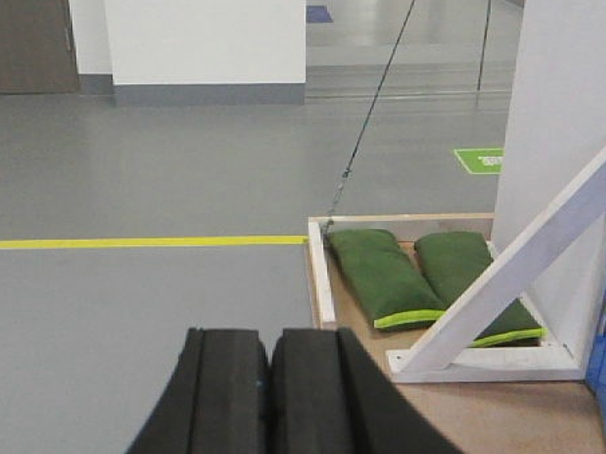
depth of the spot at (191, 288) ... 5.9 ft.
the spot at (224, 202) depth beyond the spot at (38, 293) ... 1.7 ft.
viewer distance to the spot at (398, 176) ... 8.3 ft.
